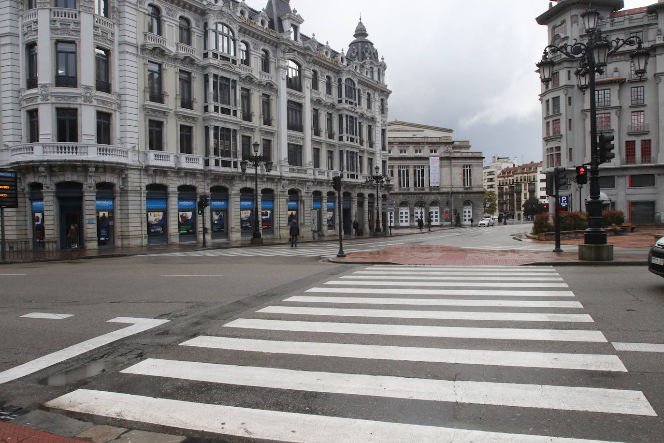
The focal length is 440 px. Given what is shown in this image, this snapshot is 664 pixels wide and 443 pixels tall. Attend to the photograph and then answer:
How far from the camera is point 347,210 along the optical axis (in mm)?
48344

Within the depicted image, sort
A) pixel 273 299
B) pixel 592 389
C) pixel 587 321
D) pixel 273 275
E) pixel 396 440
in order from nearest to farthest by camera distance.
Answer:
pixel 396 440 → pixel 592 389 → pixel 587 321 → pixel 273 299 → pixel 273 275

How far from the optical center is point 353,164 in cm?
4847

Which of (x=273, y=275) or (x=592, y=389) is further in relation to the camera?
(x=273, y=275)

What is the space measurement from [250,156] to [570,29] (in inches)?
1664

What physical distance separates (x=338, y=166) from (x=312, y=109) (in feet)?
21.8

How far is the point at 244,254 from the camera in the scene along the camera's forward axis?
22.5 m

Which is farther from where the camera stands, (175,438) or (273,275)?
(273,275)

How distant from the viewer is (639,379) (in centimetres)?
455

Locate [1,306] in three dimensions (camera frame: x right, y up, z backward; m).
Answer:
(-6.77, -1.75, -9.02)

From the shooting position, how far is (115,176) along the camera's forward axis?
2723 centimetres

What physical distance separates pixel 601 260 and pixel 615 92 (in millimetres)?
45872

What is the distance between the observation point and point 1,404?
14.2ft

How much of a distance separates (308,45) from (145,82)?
17.4m

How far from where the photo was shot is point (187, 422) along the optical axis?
3869mm

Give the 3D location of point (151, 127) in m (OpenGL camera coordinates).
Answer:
(-12.19, 6.35, -29.73)

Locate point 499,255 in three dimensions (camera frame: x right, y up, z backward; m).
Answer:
(6.64, -1.35, -17.41)

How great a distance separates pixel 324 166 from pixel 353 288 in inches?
1378

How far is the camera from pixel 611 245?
46.5 ft

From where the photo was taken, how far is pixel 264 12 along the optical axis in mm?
39406

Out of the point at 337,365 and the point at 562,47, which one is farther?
the point at 562,47

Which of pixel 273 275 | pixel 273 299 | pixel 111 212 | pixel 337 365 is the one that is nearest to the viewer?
pixel 337 365

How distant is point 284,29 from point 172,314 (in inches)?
1499
